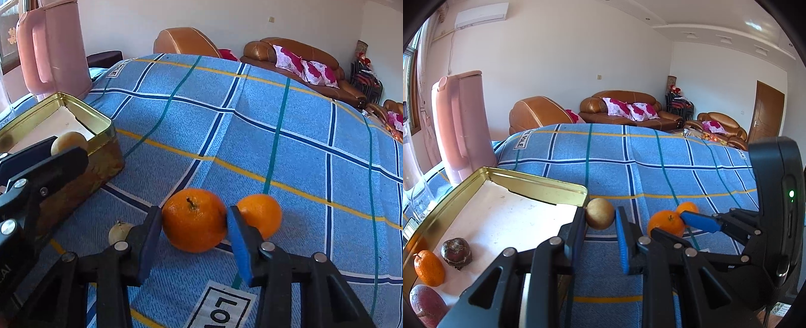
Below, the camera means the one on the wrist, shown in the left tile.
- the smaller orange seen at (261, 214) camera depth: 12 cm
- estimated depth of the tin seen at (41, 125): 21 cm
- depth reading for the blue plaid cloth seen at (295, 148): 20 cm
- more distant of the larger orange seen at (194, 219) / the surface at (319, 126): the surface at (319, 126)
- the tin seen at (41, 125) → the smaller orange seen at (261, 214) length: 33 cm
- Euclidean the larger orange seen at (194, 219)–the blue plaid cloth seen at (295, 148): 16 cm
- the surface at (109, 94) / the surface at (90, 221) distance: 24 cm
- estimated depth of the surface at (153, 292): 10 cm
